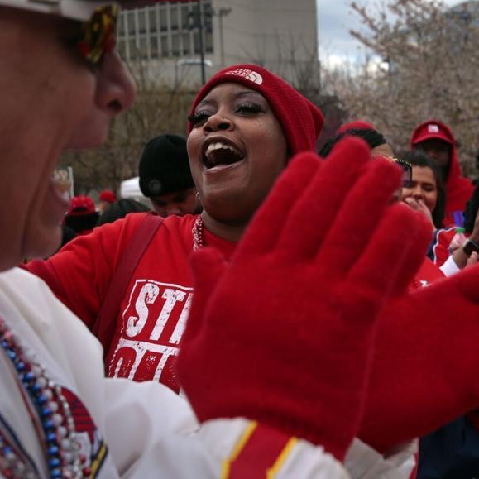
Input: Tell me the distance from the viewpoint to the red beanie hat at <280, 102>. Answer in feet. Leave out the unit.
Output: 6.0
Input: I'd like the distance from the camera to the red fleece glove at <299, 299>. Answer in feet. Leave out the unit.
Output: 3.5
